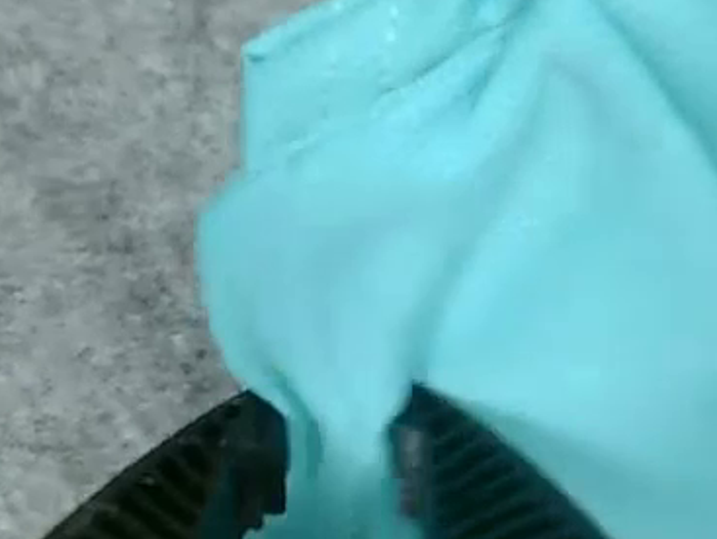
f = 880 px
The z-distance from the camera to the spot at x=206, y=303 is 11.7 cm.
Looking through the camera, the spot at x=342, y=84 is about 10.1 cm away.
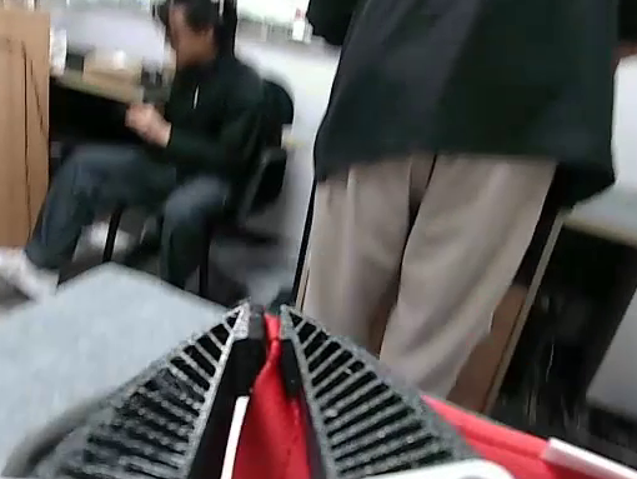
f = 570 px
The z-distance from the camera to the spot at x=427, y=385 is 88.7 cm.
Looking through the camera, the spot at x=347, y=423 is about 9.4 cm away.
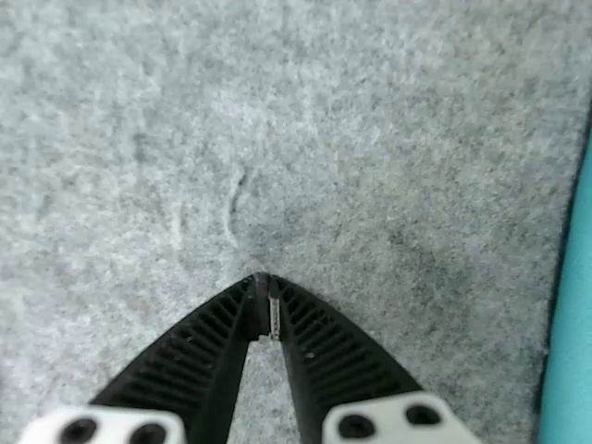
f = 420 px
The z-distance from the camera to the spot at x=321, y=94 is 10.8 cm.
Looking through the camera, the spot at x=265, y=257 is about 11.7 cm away.
